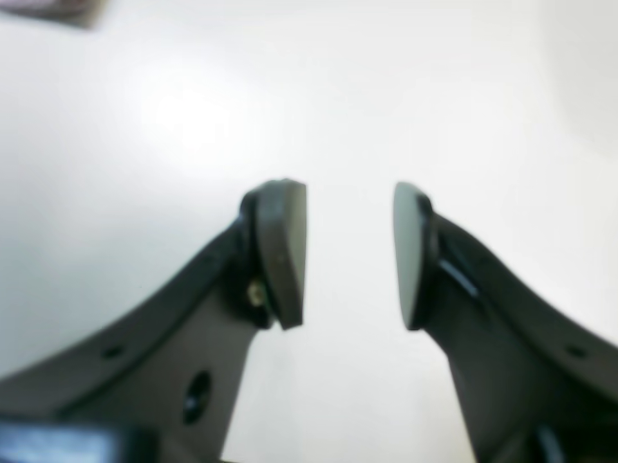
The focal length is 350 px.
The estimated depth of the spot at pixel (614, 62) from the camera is 21.6 cm.
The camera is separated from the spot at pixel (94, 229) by 23.0 cm.
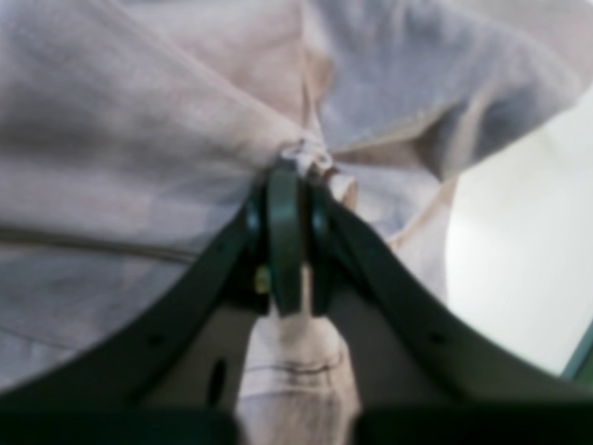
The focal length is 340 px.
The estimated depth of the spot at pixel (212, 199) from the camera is 11.9 cm.
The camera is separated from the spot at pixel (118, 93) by 10.4 cm.
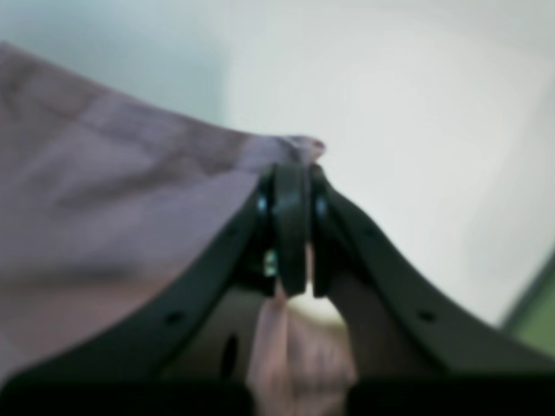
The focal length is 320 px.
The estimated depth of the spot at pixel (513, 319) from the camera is 23.2 cm.
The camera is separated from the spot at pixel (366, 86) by 16.8 cm.
